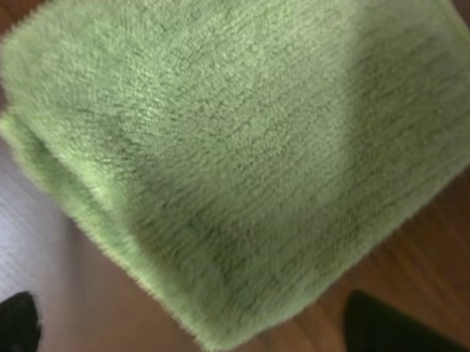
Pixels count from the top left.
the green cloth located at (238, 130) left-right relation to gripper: right
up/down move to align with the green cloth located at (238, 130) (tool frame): up by 0.039 m
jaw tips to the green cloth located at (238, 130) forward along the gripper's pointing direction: 0.054 m
